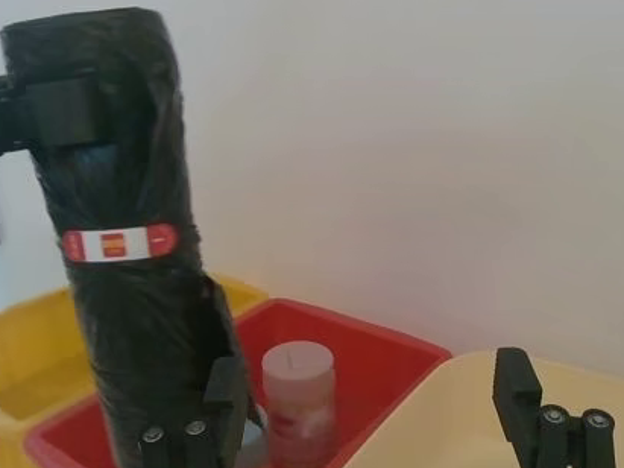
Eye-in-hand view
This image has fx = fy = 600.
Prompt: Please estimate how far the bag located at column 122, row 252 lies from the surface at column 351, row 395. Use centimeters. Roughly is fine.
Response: 34 centimeters

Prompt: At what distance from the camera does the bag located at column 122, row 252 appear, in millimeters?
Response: 196 millimeters

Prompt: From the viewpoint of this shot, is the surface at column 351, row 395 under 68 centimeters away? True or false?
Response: True

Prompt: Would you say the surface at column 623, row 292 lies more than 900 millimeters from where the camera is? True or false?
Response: False

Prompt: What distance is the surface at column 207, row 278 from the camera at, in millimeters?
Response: 213 millimeters

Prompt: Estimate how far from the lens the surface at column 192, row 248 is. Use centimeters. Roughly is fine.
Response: 21 centimeters

